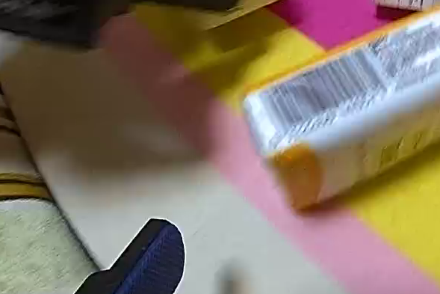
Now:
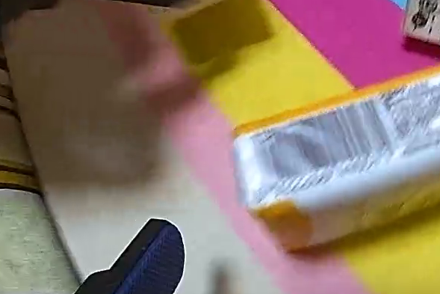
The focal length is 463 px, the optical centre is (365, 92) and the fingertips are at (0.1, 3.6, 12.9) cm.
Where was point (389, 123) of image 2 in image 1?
[378, 66]
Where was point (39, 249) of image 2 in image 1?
[59, 251]
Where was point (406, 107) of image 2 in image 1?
[391, 51]
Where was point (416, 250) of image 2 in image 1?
[414, 192]
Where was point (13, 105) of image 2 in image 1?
[12, 124]
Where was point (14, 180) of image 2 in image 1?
[25, 191]
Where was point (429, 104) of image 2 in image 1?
[410, 46]
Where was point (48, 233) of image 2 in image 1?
[65, 234]
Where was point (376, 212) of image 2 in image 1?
[376, 154]
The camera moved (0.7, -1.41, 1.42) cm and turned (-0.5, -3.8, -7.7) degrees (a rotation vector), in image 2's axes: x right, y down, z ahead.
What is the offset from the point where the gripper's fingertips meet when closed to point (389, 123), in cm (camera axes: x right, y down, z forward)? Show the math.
In image 1: (378, 66)
Lens distortion: small
With the camera's turn undone = (378, 66) rotated by (0.5, 3.8, 7.7) degrees = (412, 66)
Parallax in y = 66 - 123 = -57 px
Pixels from centre = 66 - 92 = -26 px
Depth = (focal length * move down - pixels from centre * move ahead) / parallax = (463 * (-1.41) - (-26) * 1.42) / (-57) = (-652.83 - (-36.92)) / (-57) = -615.91 / (-57) = 10.8 cm
Right of the camera = (x - centre x) * depth / focal length = (389 - 365) * 10.8 / 463 = 0.6 cm
Down from the camera = (y - centre y) * depth / focal length = (123 - 92) * 10.8 / 463 = 0.7 cm
Offset = (right, down, depth) - fingertips = (0.6, 0.7, 10.8) - (0.1, 3.6, 12.9) = (0.5, -2.9, -2.1) cm
Would closing now pinch that exact spot? no
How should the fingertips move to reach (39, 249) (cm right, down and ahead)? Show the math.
In image 1: (59, 251)
Lens distortion: too large to triangulate
Depth ~ 12.6 cm
Right of the camera ~ -11.5 cm
Down from the camera ~ 5.5 cm
Offset = (right, down, depth) - fingertips = (-11.5, 5.5, 12.6) - (0.1, 3.6, 12.9) = (-11.6, 1.9, -0.3) cm
Would closing now pinch that exact spot? no
